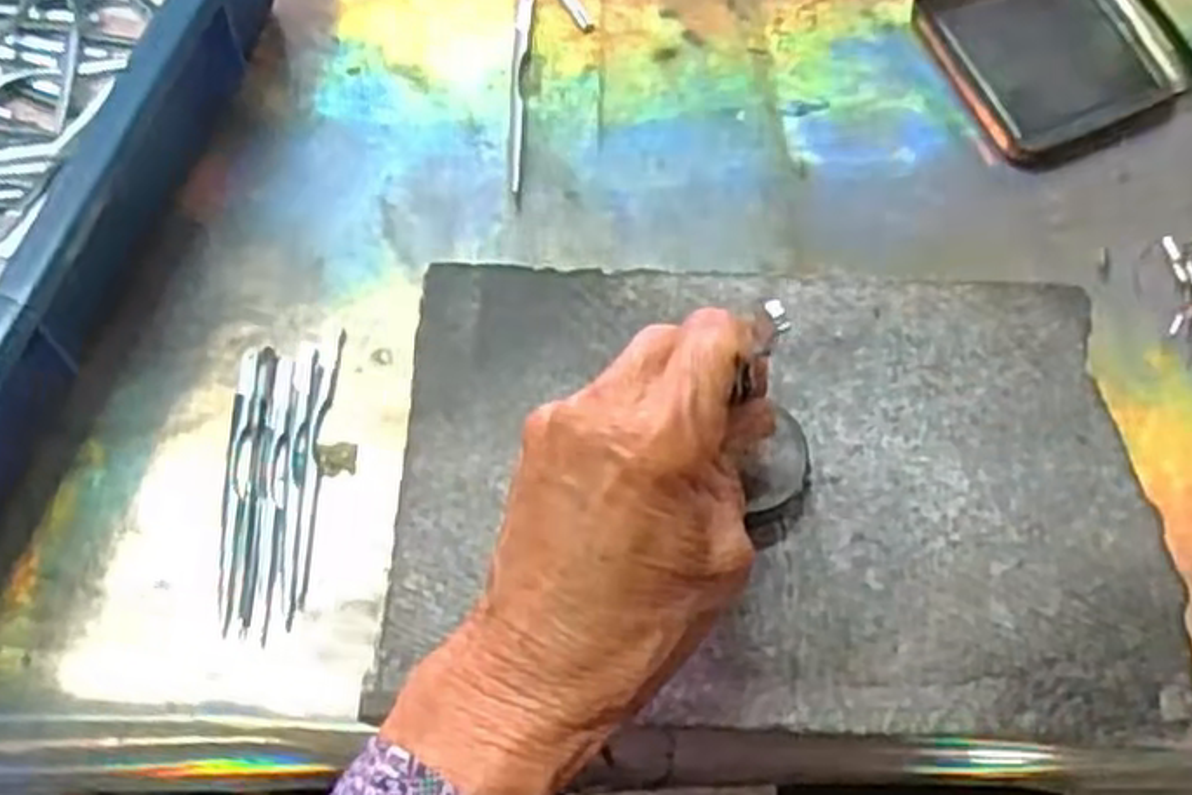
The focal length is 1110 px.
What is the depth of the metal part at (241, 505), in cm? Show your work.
Edge pixels: (253, 349), (226, 635)
Physical size ≈ 10.6 cm
Size in pixels = √((253 - 226)² + (635 - 349)²) = 287 px
Depth = focal length · physical size / size in pixels = 1110 · 10.6 / 287 = 41.0 cm
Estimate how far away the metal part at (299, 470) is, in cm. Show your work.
Edge pixels: (335, 339), (292, 626)
Physical size ≈ 10.8 cm
Size in pixels = √((335 - 292)² + (626 - 339)²) = 290 px
Depth = focal length · physical size / size in pixels = 1110 · 10.8 / 290 = 41.3 cm
